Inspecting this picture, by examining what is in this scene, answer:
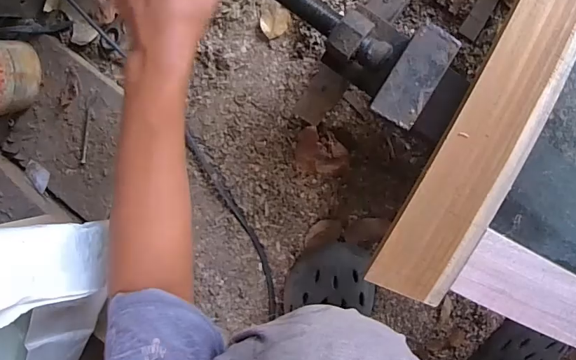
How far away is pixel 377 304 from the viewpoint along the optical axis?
0.60m

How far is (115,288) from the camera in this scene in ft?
1.17

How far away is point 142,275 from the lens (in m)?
0.35

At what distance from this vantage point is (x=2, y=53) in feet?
1.54

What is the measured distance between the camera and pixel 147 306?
0.33 metres

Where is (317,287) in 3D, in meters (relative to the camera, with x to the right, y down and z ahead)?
(0.036, 0.144, 0.567)

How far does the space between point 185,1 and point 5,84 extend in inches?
13.12

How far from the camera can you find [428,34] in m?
0.36

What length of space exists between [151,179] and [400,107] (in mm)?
226

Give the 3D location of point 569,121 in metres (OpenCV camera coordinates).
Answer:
(0.364, -0.069, 0.472)

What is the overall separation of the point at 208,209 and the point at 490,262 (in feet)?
1.27

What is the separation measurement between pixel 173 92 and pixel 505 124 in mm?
290

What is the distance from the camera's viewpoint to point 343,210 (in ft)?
1.92

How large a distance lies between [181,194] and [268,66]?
0.846ft

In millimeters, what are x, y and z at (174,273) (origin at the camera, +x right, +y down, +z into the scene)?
(-102, 84, 368)

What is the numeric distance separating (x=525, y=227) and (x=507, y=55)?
16.7cm

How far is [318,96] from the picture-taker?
535mm

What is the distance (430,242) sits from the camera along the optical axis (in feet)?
1.24
